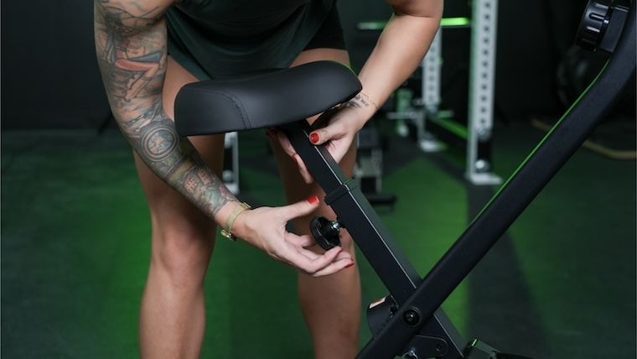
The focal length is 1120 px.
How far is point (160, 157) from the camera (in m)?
1.652
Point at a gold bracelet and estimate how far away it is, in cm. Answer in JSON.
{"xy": [232, 220], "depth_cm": 163.1}
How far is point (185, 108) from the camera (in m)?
1.471
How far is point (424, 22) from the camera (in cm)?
176.0
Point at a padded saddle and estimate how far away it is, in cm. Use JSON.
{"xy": [263, 98], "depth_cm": 145.9}
